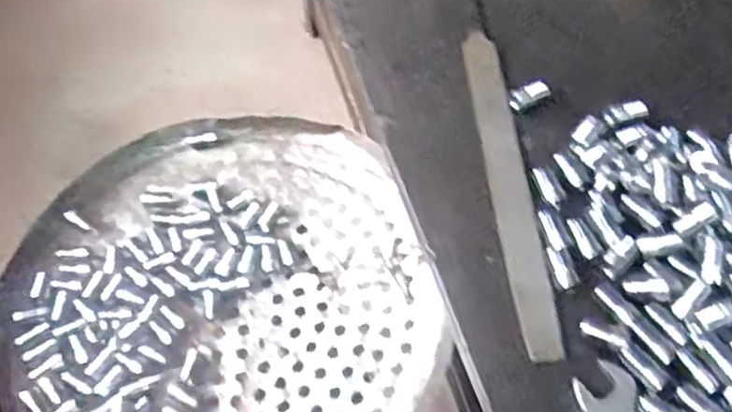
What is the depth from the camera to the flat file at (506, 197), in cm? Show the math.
Opposite edges: (473, 30), (547, 363)
Actual size across the line of sight ≈ 22.4 cm
Size in pixels = √((547 − 473)² + (363 − 30)²) = 341 px
Focal length ≈ 720 px
Distance = focal length × actual size ÷ size in pixels = 720 × 22.4 ÷ 341 = 47.3 cm
